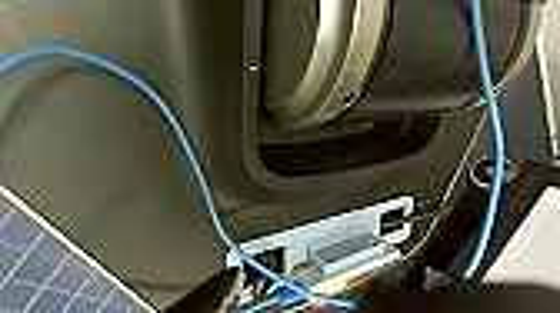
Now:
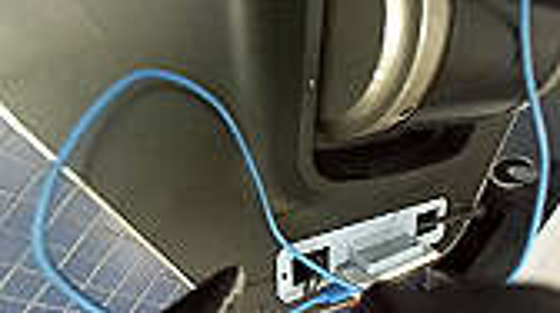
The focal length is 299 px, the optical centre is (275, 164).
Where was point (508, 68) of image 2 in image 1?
[461, 56]
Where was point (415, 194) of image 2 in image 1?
[378, 191]
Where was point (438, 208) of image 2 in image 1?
[405, 205]
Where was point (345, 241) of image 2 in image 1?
[301, 240]
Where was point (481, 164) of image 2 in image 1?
[450, 161]
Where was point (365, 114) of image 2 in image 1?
[305, 101]
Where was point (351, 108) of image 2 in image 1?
[292, 94]
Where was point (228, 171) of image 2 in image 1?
[165, 163]
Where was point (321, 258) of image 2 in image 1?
[275, 258]
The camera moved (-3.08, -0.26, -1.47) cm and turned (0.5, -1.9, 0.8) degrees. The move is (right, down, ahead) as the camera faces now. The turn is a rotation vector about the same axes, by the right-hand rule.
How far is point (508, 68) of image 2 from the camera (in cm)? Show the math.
Same point in image 1: (461, 56)
Lens distortion: small
Without the rotation = (461, 56) rotated by (-0.5, 1.9, -0.8) degrees = (473, 54)
Disparity in x = 473 - 508 = -35 px
Pixels from centre = 473 - 275 = 198 px
Depth = (focal length * move right - pixels from centre * move ahead) / disparity = (299 * (-3.08) - 198 * (-1.47)) / (-35) = (-920.92 - (-291.06)) / (-35) = -629.86 / (-35) = 18.0 cm
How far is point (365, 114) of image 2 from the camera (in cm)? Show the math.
Same point in image 1: (305, 101)
Lens distortion: small
Without the rotation = (305, 101) rotated by (-0.5, 1.9, -0.8) degrees = (314, 103)
Disparity in x = 314 - 365 = -51 px
Pixels from centre = 314 - 275 = 39 px
Depth = (focal length * move right - pixels from centre * move ahead) / disparity = (299 * (-3.08) - 39 * (-1.47)) / (-51) = (-920.92 - (-57.33)) / (-51) = -863.59 / (-51) = 16.9 cm
